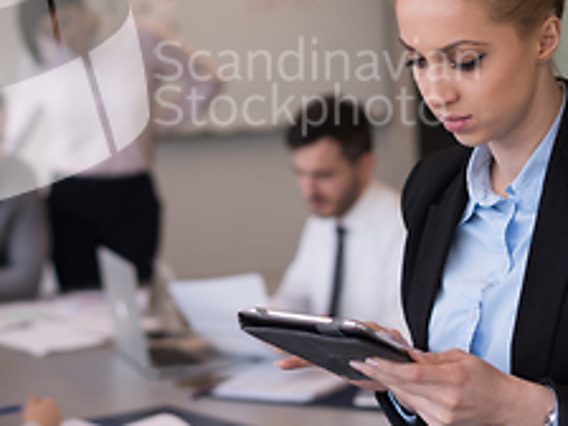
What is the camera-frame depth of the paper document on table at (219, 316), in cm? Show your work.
Edges: (169, 294), (267, 294)
True size across the view ≈ 21.4 cm
Size in pixels = 267 − 169 = 98 px
Focal length ≈ 1150 px
Distance = focal length × true size / size in pixels = 1150 × 21.4 / 98 = 251.1 cm
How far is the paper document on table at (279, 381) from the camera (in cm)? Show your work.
Edges: (227, 378), (343, 387)
True size across the view ≈ 22.9 cm
Size in pixels = √((343 − 227)² + (387 − 378)²) = 116 px
Distance = focal length × true size / size in pixels = 1150 × 22.9 / 116 = 227.0 cm
